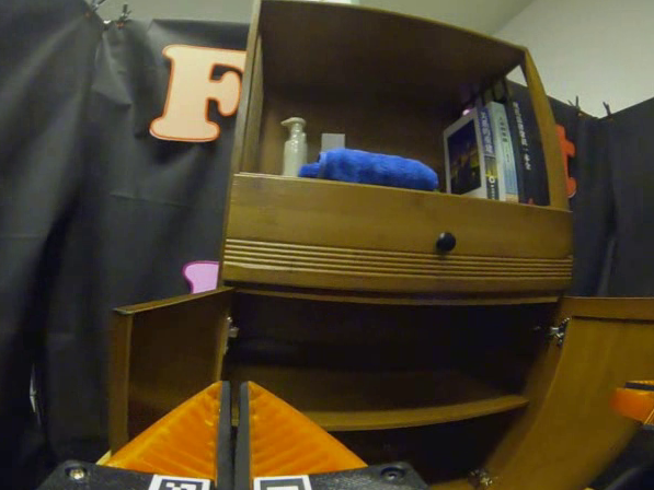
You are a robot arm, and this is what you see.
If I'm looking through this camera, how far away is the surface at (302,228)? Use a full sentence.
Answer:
In this image, the depth of the surface at (302,228) is roughly 40 cm.
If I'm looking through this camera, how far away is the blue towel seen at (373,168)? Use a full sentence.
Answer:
In this image, the depth of the blue towel seen at (373,168) is roughly 46 cm.
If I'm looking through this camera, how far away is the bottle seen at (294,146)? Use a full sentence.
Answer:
In this image, the depth of the bottle seen at (294,146) is roughly 64 cm.
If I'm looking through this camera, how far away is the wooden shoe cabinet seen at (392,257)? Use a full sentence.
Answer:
In this image, the depth of the wooden shoe cabinet seen at (392,257) is roughly 41 cm.
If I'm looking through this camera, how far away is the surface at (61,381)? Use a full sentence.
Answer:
In this image, the depth of the surface at (61,381) is roughly 52 cm.
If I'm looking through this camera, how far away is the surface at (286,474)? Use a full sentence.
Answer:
In this image, the depth of the surface at (286,474) is roughly 8 cm.
